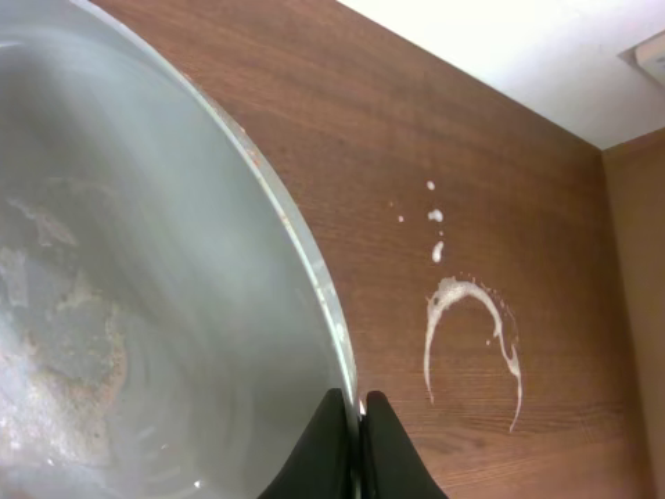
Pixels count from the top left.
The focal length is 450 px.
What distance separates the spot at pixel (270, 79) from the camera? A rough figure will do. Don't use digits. Thirty-seven centimetres
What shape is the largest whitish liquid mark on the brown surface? It is a curved arch, resembling an upside-down letter U.
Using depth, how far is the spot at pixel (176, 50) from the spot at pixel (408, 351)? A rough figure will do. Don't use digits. Thirty centimetres
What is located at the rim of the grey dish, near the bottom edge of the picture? The dark tips of a gripper are at the rim of the dish.
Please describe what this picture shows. A close-up view shows part of a large, pale grey dish with smeared residue, dark gripper tips at its rim, and a brown wood-grain surface marked with whitish liquid.
